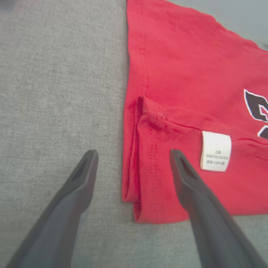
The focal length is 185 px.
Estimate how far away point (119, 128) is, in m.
0.13
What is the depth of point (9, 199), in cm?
9.4
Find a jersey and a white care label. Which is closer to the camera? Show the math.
Jersey: at (196, 93), depth ~ 17.4 cm
White care label: at (215, 150), depth ~ 14.6 cm
Compare the depths: 14.6 < 17.4
Closer to the camera: white care label
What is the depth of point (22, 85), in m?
0.12
